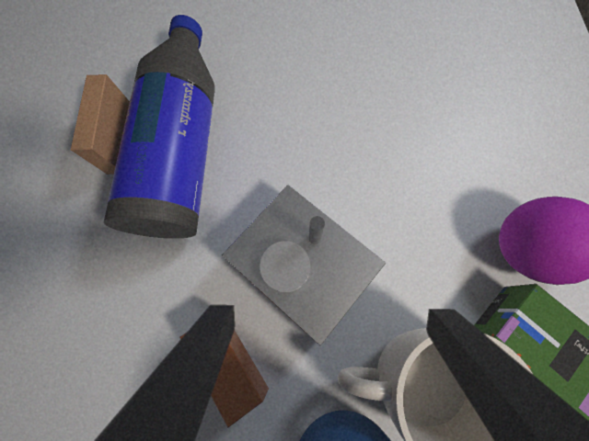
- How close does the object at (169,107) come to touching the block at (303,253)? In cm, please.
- 3.2 centimetres
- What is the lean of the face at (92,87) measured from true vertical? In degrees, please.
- 90°
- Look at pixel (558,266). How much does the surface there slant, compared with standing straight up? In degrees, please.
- 34°
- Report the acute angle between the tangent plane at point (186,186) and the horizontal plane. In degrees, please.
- 61°
